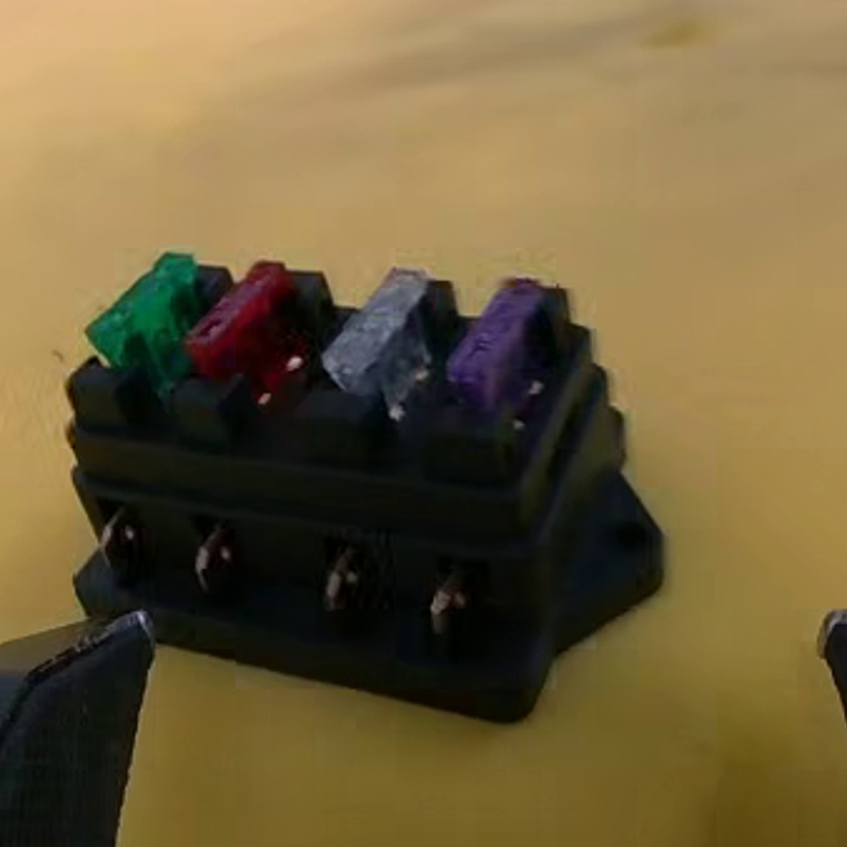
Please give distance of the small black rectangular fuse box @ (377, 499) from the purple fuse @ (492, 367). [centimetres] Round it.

Approximately 2cm.

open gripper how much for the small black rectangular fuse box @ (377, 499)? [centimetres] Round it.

Approximately 5cm.

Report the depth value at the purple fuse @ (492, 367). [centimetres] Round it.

Approximately 11cm.

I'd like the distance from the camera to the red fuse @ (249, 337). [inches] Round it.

Approximately 5in.

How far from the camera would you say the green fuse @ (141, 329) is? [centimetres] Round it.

Approximately 13cm.

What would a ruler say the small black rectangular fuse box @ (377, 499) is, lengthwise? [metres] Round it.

Approximately 0.08m.

